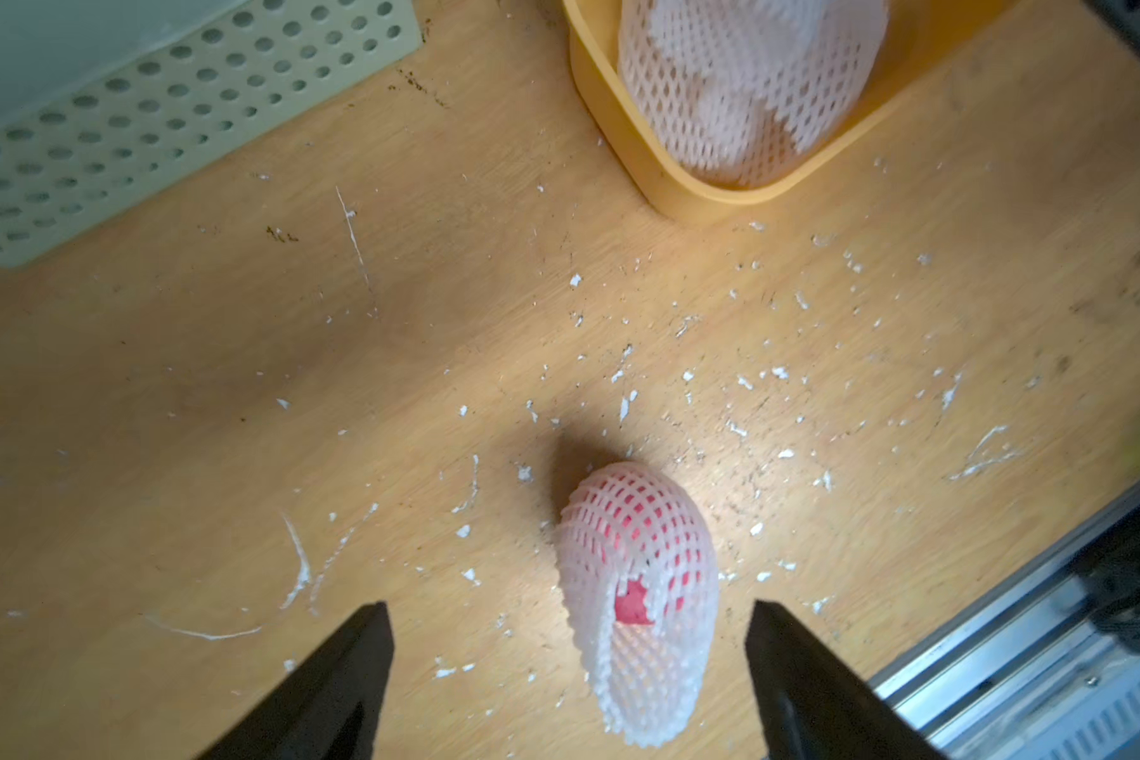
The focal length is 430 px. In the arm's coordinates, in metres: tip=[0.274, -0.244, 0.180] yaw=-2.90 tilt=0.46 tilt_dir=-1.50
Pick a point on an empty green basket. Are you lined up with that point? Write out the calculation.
Empty green basket: at (135, 123)
Where the gripper would land: (537, 464)
Error right in the picture ≈ -0.191 m
Error up in the picture ≈ 0.165 m
Picture right, in the arm's axes = (cos(yaw), sin(yaw)) = (cos(-2.90), sin(-2.90)) = (-0.971, -0.239)
Picture up, in the arm's axes = (-sin(yaw), cos(yaw)) = (0.239, -0.971)
Move = error right · picture right + error up · picture up = -0.191 · (-0.971, -0.239) + 0.165 · (0.239, -0.971) = (0.225, -0.115) m
Goal = tip + move = (0.274, -0.244) + (0.225, -0.115) = (0.499, -0.359) m
Distance to move = √(0.225² + (-0.115)²) = 0.253 m
Lined up (within 0.02 m)? 0.253 ≥ 0.02, so no
